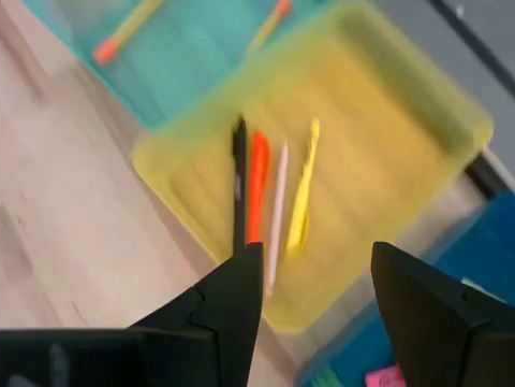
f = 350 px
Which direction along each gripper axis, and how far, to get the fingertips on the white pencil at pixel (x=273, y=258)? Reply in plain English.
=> Looks like 2.8 cm to the left, 11.1 cm down and 18.2 cm forward.
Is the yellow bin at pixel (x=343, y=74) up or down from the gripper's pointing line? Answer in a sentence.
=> For pointing at the yellow bin at pixel (x=343, y=74), the required vertical shift in the gripper frame is up.
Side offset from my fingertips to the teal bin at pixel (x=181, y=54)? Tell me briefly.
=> Close to 12.9 cm to the left.
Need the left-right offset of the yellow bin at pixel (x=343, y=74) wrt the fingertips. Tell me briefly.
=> Around 4.6 cm to the right.
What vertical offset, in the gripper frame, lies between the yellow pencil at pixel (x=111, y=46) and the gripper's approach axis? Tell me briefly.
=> 7.3 cm up.
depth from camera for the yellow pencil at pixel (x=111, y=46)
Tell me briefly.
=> 36.0 cm or so.
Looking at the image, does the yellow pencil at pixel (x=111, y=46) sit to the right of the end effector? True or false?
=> false
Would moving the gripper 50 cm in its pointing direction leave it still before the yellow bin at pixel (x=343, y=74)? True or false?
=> false
